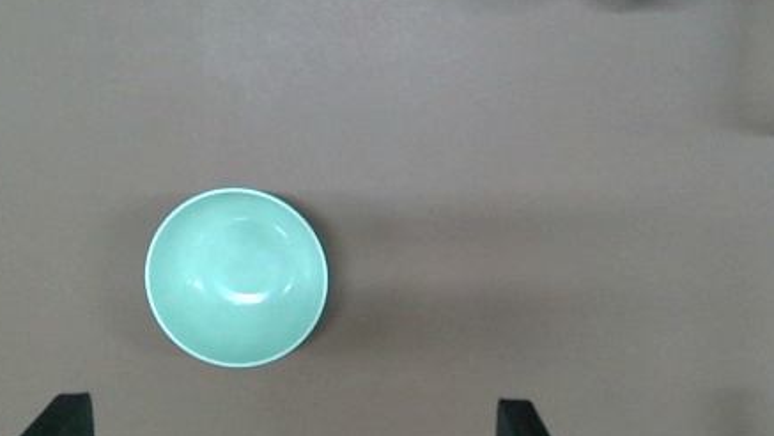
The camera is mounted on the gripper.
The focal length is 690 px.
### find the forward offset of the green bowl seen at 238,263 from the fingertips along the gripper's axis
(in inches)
15.1 inches

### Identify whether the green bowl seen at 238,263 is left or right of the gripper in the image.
Left

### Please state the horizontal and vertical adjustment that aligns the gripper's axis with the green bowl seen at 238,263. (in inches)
Left 2.9 inches; down 2.5 inches

